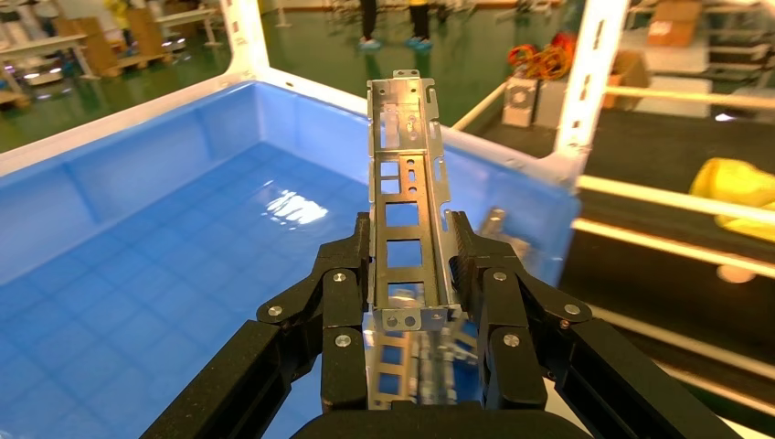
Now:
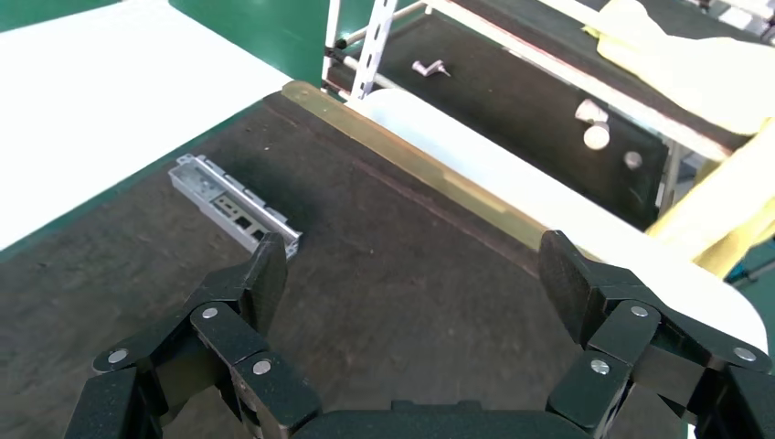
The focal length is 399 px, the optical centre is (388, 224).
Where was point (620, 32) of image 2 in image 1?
[744, 208]
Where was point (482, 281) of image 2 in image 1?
out of view
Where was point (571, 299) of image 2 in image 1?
on the gripper
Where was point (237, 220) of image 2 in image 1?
out of view
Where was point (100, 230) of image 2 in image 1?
out of view
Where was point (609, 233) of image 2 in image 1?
out of view
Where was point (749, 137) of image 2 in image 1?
out of view
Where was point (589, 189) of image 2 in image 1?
[764, 340]
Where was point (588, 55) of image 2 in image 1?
[716, 235]
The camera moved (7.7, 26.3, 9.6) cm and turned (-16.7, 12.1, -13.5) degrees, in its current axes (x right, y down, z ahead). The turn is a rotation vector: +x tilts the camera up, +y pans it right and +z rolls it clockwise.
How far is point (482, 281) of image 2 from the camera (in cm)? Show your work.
In image 1: out of view, so can't triangulate
Estimated depth: about 37.4 cm
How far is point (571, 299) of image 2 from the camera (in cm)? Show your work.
In image 1: it moves with the camera, so can't triangulate
Estimated depth: about 13.3 cm
